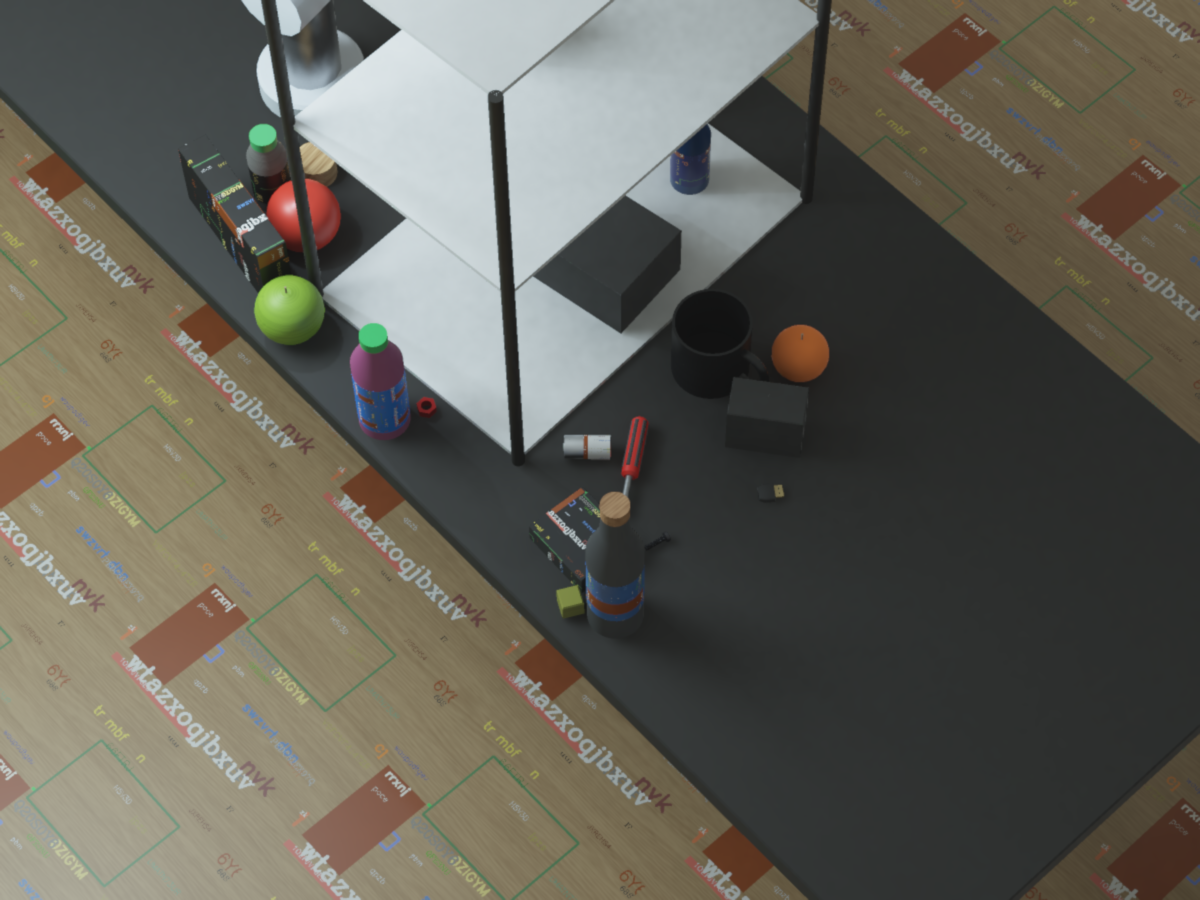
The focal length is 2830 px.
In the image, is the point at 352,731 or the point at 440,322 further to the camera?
the point at 352,731

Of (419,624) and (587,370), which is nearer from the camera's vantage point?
(587,370)

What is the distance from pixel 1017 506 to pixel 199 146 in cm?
99.3

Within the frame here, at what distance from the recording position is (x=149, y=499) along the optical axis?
151.68 inches

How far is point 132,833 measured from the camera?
3603 millimetres

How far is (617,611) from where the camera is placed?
2907 mm

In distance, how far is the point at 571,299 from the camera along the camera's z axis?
316.4 centimetres

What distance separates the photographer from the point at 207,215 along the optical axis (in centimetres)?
321.2

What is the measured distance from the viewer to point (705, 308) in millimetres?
3107

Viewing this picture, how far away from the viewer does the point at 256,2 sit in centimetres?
315.9

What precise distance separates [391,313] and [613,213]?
27.3cm

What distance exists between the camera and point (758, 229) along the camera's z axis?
10.558ft

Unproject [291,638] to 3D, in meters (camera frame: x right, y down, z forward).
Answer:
(-0.409, 0.250, 3.743)

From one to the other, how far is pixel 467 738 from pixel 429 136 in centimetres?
104.1

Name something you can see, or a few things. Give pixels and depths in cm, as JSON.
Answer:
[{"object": "bottle", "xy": [266, 164], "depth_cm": 316.9}]

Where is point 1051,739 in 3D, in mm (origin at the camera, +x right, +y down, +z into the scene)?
(463, 297, 2898)

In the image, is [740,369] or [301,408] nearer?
[740,369]

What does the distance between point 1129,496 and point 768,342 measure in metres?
0.431
